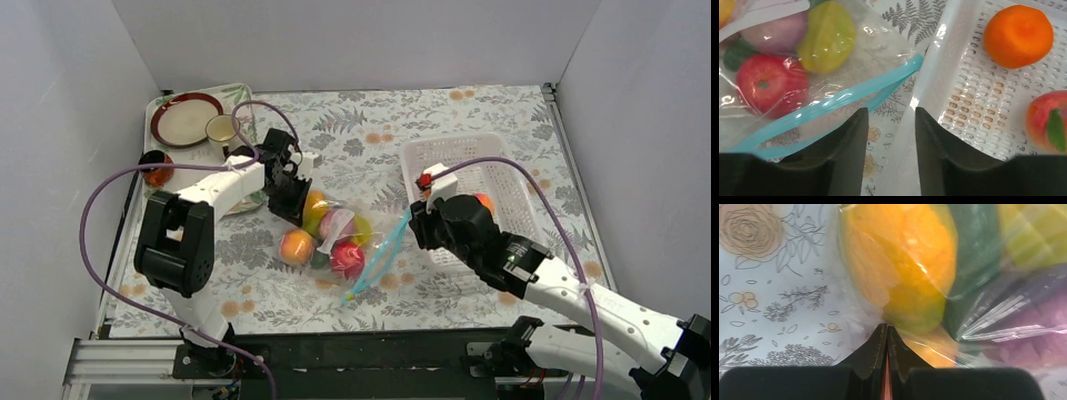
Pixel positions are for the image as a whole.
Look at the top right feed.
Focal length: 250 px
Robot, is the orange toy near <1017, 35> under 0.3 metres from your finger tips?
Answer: yes
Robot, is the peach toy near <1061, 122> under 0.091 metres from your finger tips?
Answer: no
